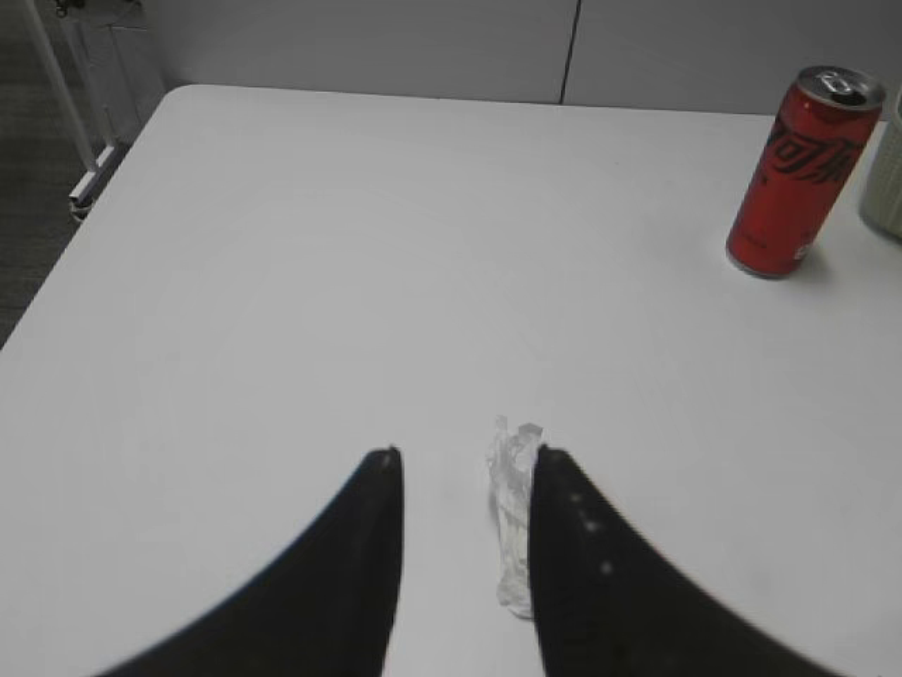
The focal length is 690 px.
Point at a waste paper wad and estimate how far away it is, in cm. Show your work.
Position in the image: (515, 523)
Endpoints: (505, 607), (517, 428)
Span in pixels = sqrt((517 - 505)^2 + (607 - 428)^2) = 179 px
True span: about 10.5 cm
Distance = focal length * true span / span in pixels = 690 * 10.5 / 179 = 40.5 cm
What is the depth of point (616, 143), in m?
0.648
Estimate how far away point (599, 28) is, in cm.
63.0
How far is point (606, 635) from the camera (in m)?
0.068
